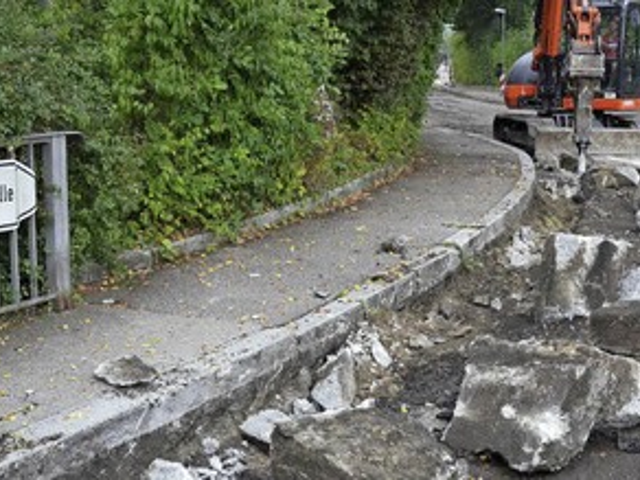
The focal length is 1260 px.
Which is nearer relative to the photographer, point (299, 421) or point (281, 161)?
point (299, 421)

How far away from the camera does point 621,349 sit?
670 cm

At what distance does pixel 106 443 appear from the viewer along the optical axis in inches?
191

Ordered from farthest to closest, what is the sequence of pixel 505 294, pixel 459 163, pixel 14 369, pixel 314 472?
pixel 459 163 > pixel 505 294 > pixel 14 369 > pixel 314 472

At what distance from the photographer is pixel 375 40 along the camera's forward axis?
13.0m

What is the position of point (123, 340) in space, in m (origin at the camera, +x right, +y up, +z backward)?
(-0.92, -0.47, -6.04)

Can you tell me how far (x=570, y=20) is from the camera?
60.6 ft

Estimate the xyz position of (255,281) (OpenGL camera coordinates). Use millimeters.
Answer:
(-377, -245, -7486)

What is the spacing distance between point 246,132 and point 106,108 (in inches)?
60.4

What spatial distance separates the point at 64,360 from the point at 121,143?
183cm

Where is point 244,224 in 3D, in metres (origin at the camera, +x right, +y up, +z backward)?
(-0.53, 0.11, -8.94)

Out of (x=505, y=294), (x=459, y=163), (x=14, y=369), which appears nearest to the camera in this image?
(x=14, y=369)

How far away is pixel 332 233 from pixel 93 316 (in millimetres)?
3045

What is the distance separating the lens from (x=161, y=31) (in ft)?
26.6

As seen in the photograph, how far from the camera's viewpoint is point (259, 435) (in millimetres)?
5398

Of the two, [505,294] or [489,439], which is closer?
[489,439]

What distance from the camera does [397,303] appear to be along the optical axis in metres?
7.41

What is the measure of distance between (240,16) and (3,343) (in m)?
3.21

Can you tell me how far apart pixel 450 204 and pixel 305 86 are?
2.21 m

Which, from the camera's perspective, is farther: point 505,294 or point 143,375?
point 505,294

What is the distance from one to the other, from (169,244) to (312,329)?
1.84 meters

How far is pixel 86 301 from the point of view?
6.88m

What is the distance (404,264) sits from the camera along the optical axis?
806cm
